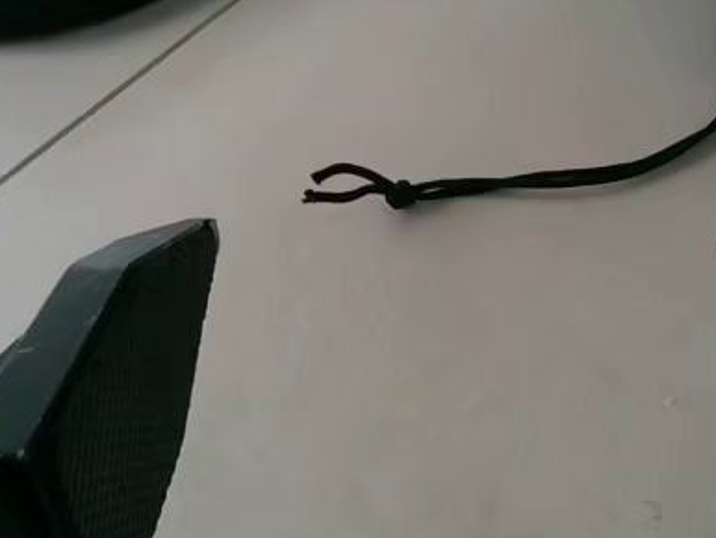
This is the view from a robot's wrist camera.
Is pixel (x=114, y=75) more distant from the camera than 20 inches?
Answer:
No.
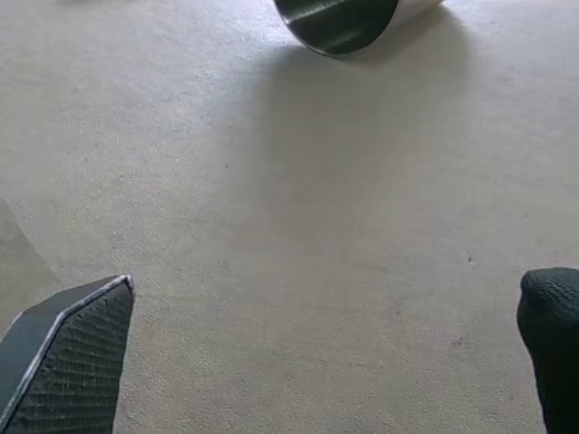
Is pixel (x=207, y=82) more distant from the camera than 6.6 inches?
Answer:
Yes.
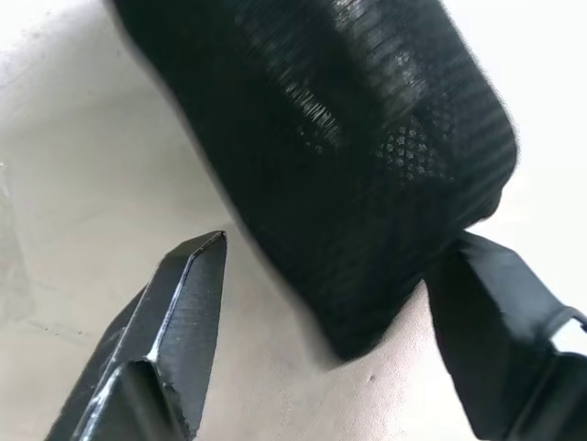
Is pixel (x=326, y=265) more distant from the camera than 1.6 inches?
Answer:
Yes.
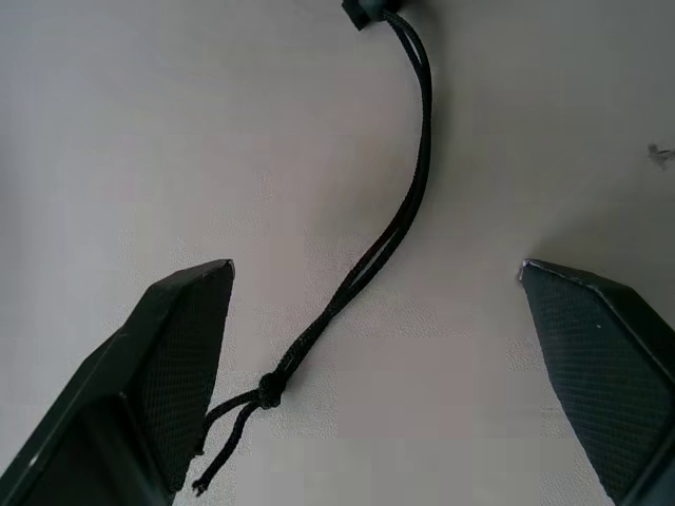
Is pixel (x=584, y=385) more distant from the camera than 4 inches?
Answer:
No.
